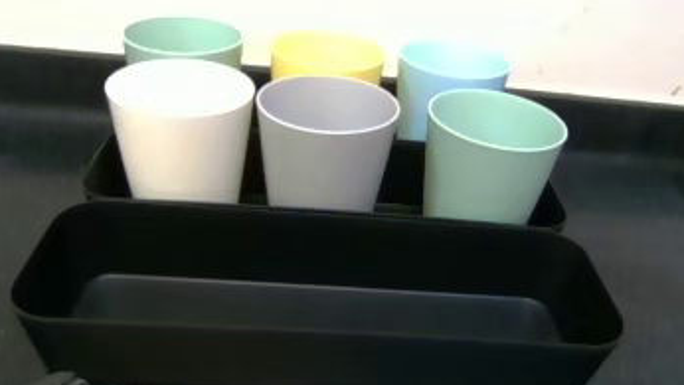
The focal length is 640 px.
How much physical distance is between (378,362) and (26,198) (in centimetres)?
25.7

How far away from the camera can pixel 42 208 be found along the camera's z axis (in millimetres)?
391

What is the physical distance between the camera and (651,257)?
393 millimetres

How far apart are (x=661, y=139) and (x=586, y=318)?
0.864 feet

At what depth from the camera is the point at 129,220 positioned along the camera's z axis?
0.320 m

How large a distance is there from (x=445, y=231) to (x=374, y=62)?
0.143m

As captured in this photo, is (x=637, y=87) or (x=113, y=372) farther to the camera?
(x=637, y=87)

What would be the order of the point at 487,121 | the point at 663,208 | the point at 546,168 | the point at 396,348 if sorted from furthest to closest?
the point at 663,208 → the point at 487,121 → the point at 546,168 → the point at 396,348

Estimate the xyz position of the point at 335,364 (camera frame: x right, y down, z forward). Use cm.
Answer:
(-0.3, 7.3, 26.7)

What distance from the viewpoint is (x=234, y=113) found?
12.99 inches

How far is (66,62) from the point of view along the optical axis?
1.580ft

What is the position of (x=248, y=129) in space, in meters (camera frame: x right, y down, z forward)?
(-0.050, -0.034, 0.351)

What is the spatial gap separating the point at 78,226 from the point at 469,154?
0.634ft

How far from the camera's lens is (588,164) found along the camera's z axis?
19.38 inches

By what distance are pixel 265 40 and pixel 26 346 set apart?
273mm

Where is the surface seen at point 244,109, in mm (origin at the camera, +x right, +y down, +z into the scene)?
(-50, -42, 334)

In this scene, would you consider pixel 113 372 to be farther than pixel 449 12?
No

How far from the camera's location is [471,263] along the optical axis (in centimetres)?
33.0

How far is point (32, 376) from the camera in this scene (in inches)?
11.00

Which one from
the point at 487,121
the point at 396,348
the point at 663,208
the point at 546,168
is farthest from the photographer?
the point at 663,208

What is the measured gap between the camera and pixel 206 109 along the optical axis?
1.209 ft

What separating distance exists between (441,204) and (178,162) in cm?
13.9

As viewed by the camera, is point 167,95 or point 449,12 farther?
point 449,12
